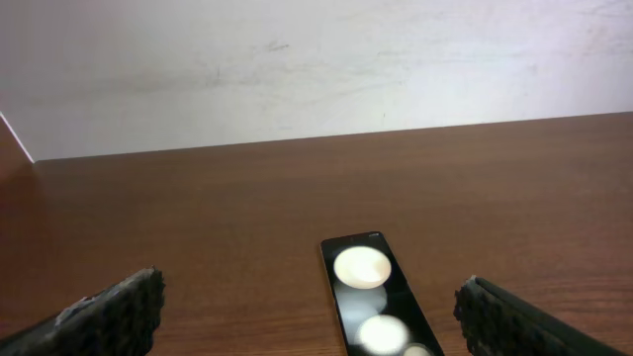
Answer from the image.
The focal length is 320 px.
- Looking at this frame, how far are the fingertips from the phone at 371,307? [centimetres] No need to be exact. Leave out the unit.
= 20
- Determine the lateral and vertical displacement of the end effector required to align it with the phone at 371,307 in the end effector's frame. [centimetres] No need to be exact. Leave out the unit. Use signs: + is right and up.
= [5, -15]
